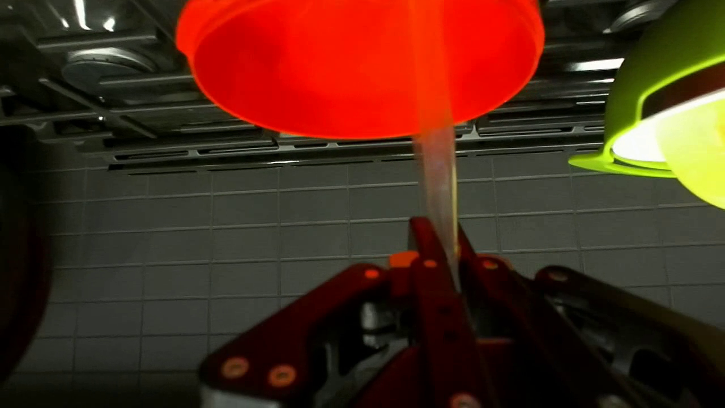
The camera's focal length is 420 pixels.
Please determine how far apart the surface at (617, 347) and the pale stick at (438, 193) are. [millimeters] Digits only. 72
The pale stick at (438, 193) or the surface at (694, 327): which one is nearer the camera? surface at (694, 327)
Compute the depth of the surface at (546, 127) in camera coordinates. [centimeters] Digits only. 47.2
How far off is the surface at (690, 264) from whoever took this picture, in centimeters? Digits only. 51.2
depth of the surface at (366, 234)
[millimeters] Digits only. 557
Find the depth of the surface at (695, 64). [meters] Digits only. 0.188
